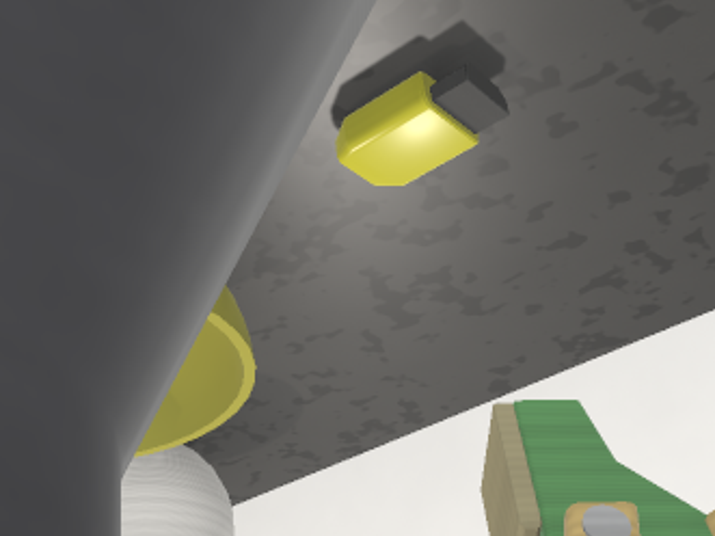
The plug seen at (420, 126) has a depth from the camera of 26 centimetres.
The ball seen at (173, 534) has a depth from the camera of 37 centimetres.
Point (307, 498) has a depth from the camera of 93 centimetres.
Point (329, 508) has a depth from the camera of 91 centimetres.
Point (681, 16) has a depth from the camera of 26 centimetres.
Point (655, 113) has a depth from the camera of 28 centimetres.
